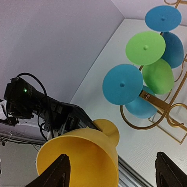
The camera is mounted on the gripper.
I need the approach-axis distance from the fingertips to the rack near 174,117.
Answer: 12.6 in
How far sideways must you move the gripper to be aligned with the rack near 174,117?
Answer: right 9.4 in
